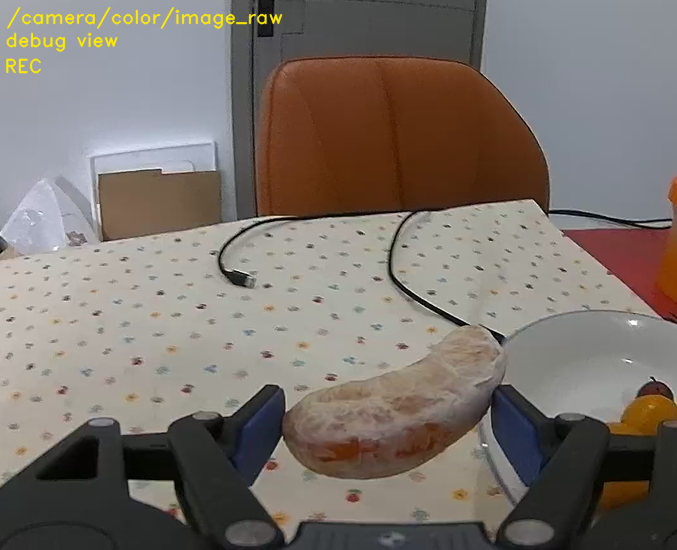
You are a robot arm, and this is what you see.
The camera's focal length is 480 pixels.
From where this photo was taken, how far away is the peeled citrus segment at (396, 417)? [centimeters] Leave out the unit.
12.5

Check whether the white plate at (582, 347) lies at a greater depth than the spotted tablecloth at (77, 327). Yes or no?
no

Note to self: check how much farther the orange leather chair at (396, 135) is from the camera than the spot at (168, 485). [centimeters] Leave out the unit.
44.5

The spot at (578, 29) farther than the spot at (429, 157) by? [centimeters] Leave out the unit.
35.7

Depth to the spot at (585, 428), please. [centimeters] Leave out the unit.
8.9

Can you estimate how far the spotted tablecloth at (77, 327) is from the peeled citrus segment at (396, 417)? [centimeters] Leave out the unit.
29.8

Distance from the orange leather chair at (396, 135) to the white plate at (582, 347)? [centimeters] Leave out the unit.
46.7

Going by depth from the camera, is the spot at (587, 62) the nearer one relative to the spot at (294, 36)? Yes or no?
yes

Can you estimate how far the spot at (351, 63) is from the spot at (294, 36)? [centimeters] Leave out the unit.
97.3

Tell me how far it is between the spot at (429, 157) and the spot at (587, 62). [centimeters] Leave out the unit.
73.4

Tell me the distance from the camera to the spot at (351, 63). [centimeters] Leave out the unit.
62.3

